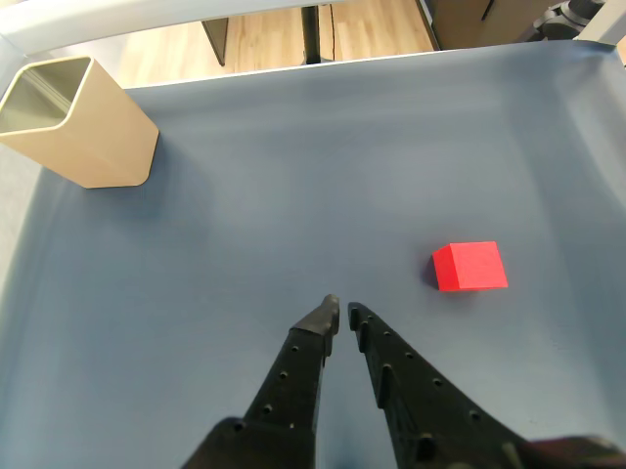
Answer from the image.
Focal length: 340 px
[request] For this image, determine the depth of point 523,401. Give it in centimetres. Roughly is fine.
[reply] 19 centimetres
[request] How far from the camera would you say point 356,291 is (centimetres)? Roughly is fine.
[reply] 23 centimetres
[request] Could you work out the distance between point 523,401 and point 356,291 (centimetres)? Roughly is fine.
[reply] 11 centimetres
